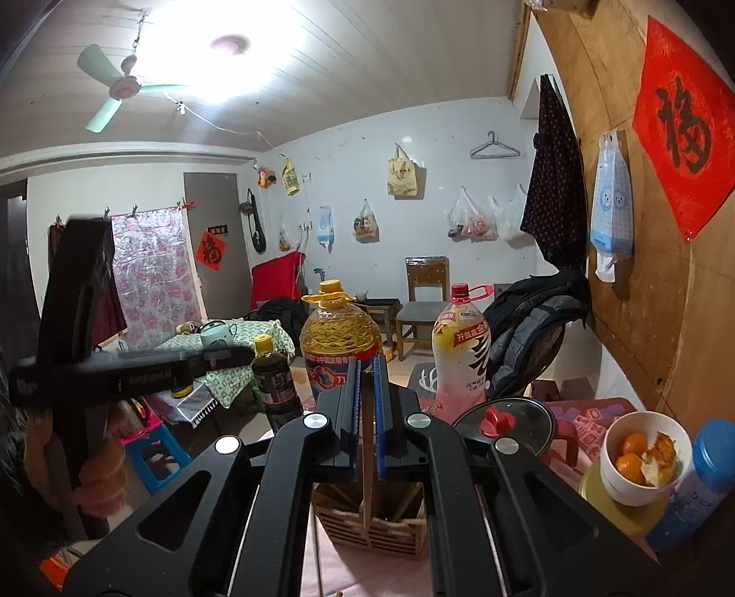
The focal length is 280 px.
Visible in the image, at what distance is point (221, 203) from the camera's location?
2.704 metres

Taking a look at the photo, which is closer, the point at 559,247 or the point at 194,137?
the point at 559,247

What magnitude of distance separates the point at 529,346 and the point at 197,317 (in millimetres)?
2677

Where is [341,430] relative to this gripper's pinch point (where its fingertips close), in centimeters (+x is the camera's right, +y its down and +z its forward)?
(-1.0, 0.6, -4.9)

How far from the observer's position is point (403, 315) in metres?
2.337

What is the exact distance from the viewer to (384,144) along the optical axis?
90.93 inches

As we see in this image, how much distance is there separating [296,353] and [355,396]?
2.696m

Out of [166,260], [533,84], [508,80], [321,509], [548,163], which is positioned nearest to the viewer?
[321,509]

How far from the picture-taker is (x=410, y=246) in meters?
2.496

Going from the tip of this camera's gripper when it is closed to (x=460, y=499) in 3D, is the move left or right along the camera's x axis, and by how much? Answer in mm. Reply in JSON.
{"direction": "right", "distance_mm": 19}

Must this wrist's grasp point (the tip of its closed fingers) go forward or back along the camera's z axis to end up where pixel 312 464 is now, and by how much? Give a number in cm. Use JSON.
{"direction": "back", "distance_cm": 6.2}

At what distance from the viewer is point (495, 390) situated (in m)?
0.873

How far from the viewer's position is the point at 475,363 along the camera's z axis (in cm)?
44.4

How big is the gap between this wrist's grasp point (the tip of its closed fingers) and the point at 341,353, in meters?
0.396

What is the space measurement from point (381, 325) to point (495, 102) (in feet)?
7.544

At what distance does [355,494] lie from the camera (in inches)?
12.40

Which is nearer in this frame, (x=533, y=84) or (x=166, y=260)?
(x=533, y=84)

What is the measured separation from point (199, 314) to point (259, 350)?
238.2 cm

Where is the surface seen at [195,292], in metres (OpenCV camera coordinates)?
(-1.672, -0.015, 2.363)

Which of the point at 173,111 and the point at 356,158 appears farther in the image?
the point at 356,158

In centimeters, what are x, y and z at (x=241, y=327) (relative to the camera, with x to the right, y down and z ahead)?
(-98.1, 25.7, 202.0)

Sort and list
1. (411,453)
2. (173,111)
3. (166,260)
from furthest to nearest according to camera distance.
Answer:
1. (166,260)
2. (173,111)
3. (411,453)

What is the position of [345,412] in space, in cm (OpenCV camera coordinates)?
(-0.8, 4.0, 8.9)

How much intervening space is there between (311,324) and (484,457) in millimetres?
512

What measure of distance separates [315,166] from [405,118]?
1020mm

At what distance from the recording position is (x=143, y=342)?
5.897ft

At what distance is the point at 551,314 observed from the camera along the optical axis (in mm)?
778
